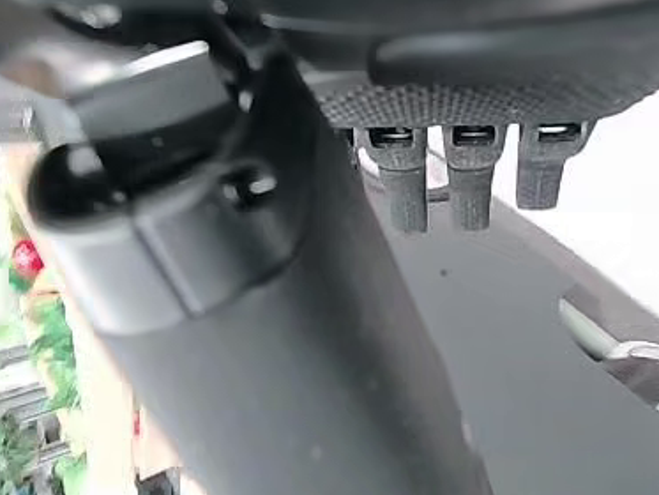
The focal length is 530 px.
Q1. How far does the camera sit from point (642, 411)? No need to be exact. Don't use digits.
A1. Five hundred twenty millimetres.

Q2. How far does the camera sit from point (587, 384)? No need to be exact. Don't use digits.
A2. Five hundred forty-two millimetres.

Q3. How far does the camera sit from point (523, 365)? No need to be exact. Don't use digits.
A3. Five hundred fifty millimetres.

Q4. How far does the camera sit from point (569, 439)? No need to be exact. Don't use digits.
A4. Four hundred seventy-one millimetres.

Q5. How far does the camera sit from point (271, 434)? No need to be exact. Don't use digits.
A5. Sixty-one millimetres.

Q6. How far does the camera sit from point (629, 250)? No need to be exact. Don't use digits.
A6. Five hundred ninety-nine millimetres.

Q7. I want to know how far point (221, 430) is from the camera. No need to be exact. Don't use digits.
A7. Sixty-one millimetres.

